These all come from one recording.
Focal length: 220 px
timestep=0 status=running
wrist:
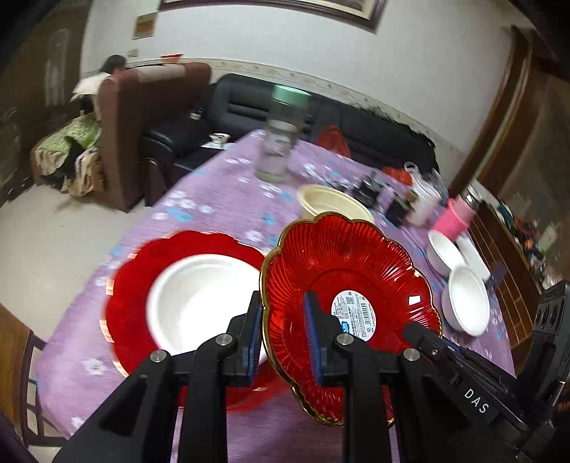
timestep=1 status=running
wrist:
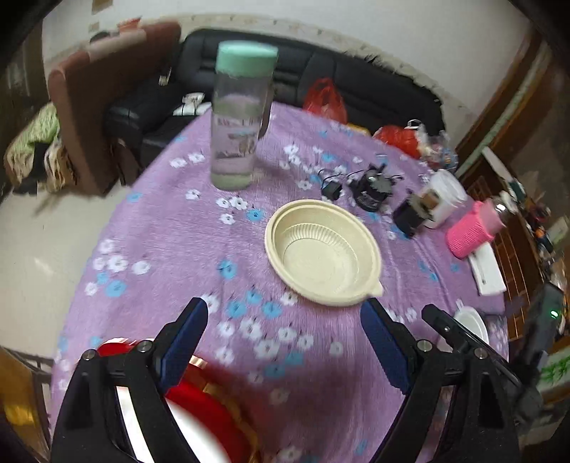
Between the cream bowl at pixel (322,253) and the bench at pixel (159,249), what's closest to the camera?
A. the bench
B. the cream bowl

A

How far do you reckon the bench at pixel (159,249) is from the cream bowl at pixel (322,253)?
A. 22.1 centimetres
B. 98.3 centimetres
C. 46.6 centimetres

A

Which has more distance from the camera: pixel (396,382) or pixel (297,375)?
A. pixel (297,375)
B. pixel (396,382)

A

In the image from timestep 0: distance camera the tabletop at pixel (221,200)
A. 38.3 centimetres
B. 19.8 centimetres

A

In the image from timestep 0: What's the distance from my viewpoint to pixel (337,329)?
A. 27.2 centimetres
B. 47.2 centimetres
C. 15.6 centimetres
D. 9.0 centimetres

D

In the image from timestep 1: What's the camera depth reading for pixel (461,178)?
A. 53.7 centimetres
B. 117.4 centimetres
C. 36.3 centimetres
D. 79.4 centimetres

B

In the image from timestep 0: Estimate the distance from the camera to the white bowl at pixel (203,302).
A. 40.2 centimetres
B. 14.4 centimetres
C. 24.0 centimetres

C

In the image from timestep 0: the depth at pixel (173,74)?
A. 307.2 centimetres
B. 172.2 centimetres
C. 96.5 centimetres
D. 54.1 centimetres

C

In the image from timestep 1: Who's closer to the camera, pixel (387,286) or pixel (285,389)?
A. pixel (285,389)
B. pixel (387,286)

A

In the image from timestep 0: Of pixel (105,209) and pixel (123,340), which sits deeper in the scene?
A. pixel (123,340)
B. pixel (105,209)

B

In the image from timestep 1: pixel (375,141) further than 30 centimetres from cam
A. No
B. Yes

B

